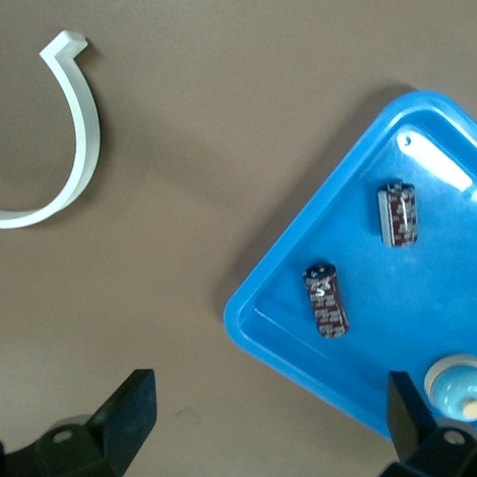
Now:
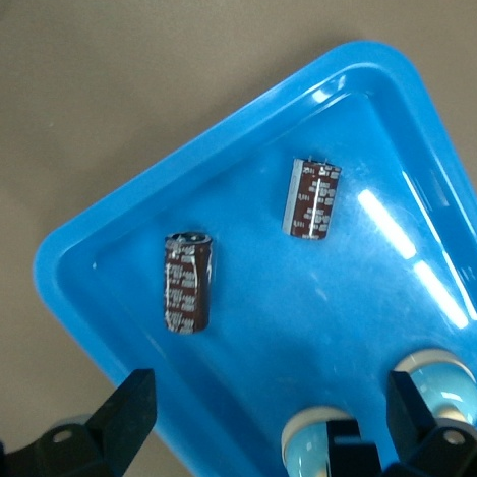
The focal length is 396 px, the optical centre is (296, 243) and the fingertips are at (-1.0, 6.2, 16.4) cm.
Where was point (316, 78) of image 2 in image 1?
[379, 134]
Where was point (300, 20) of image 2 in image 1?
[347, 89]
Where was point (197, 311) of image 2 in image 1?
[341, 319]
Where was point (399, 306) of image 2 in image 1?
out of view
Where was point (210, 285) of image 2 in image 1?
[342, 297]
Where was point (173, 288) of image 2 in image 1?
[320, 309]
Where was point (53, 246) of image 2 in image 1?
[233, 308]
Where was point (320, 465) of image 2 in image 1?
[462, 398]
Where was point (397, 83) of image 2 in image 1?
[438, 112]
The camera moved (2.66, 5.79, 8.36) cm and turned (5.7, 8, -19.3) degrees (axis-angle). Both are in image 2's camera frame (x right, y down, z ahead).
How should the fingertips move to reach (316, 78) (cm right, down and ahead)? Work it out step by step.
In image 1: (379, 134)
Lens distortion: small
With the camera's turn undone = (379, 134) rotated by (-5.7, -8, 19.3) degrees = (346, 200)
Parallax in y = 200 − 78 = 122 px
Pixels from centre = 200 − 243 = -43 px
Depth = (focal length × move down − pixels from centre × move ahead) ÷ parallax = (396 × 5.79 − (-43) × 8.36) ÷ 122 = (2292.84 − (-359.48)) ÷ 122 = 2652.32 ÷ 122 = 21.7 cm
Right of the camera = (x − centre x) × depth ÷ focal length = (316 − 296) × 21.7 ÷ 396 = 1.1 cm
Down from the camera = (y − centre y) × depth ÷ focal length = (78 − 243) × 21.7 ÷ 396 = -9.0 cm
From the fingertips = (right, down, depth) − fingertips = (1.1, -9.0, 21.7) − (-1.0, 6.2, 16.4) = (2.1, -15.2, 5.3) cm
Between the fingers? no
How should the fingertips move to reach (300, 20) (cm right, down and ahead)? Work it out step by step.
In image 1: (347, 89)
Lens distortion: small
With the camera's turn undone = (347, 89) rotated by (-5.7, -8, 19.3) degrees = (331, 149)
Parallax in y = 149 − 20 = 129 px
Pixels from centre = 149 − 243 = -94 px
Depth = (focal length × move down − pixels from centre × move ahead) ÷ parallax = (396 × 5.79 − (-94) × 8.36) ÷ 129 = (2292.84 − (-785.84)) ÷ 129 = 3078.68 ÷ 129 = 23.9 cm
Right of the camera ≈ 0.3 cm
Down from the camera ≈ -13.6 cm
From the fingertips = (right, down, depth) − fingertips = (0.3, -13.6, 23.9) − (-1.0, 6.2, 16.4) = (1.3, -19.8, 7.5) cm
Between the fingers? no
